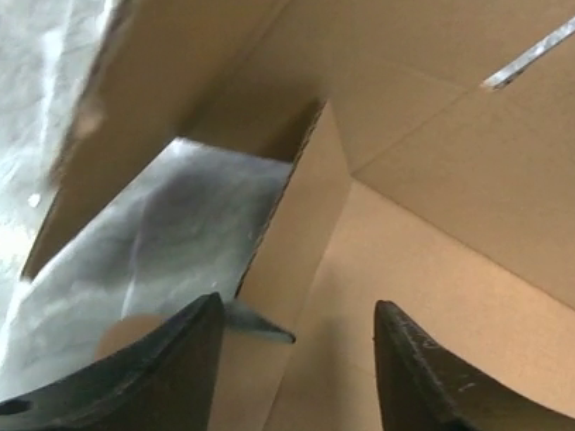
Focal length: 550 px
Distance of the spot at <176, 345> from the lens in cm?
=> 10.6 cm
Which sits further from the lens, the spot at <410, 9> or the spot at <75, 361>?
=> the spot at <75, 361>
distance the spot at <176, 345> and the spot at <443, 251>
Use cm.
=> 13.3 cm
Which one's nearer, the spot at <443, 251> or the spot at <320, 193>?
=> the spot at <320, 193>
